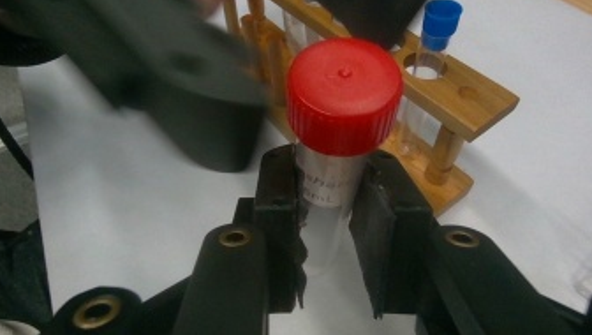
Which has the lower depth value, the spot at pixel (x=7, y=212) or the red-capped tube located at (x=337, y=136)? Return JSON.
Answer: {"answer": "red-capped tube located at (x=337, y=136)"}
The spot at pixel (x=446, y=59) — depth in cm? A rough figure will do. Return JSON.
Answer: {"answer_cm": 21}
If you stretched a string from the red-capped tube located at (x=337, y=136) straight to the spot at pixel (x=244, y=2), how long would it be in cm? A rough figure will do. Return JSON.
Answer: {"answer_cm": 40}
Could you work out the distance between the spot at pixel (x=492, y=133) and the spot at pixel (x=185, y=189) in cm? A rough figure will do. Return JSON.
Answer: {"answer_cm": 23}
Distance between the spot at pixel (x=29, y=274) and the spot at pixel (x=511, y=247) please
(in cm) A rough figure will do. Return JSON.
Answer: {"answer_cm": 35}
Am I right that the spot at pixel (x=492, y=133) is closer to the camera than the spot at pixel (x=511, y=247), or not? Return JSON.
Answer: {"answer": false}
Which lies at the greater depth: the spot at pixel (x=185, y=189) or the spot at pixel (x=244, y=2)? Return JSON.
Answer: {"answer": "spot at pixel (x=244, y=2)"}
